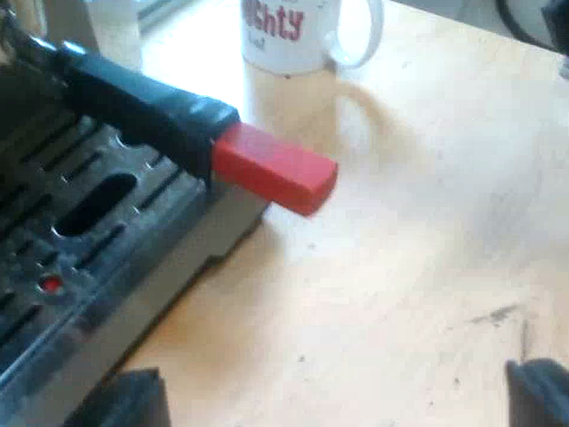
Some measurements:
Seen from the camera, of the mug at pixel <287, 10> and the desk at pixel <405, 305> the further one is the mug.
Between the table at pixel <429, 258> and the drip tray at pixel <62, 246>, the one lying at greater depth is the table.
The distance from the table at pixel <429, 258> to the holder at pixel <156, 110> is 224mm.
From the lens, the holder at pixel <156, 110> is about 285mm away.
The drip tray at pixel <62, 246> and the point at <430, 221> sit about 232mm from each other.
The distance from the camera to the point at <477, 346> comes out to 398mm.
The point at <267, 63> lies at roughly 582mm from the camera.
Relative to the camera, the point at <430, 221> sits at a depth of 470mm.
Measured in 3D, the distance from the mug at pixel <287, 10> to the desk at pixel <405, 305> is 251mm.
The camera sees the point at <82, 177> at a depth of 403mm.
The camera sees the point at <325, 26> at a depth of 563mm.
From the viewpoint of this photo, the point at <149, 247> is 371mm away.
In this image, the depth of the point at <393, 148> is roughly 523mm.
